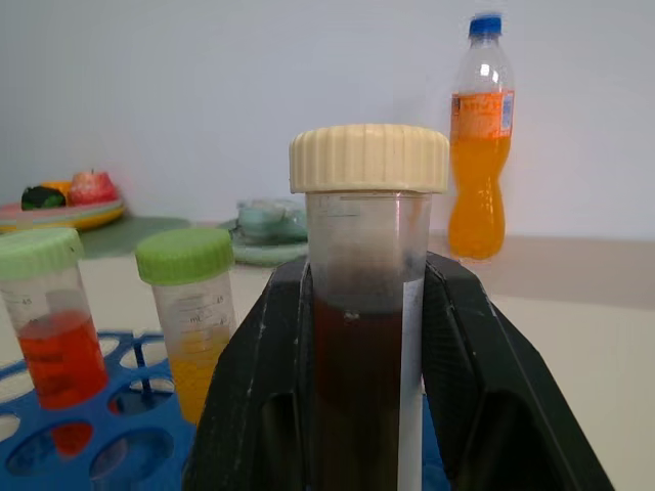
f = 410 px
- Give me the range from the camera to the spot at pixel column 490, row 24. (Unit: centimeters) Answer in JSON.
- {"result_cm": 40.3}
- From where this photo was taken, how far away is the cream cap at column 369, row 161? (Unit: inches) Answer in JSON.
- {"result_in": 2.8}
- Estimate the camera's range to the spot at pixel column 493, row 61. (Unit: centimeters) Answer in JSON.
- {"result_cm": 40.9}
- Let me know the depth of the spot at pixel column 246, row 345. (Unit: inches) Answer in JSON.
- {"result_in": 2.6}
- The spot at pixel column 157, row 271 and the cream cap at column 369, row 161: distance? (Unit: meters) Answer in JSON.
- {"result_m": 0.102}
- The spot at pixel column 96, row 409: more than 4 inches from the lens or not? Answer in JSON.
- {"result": true}
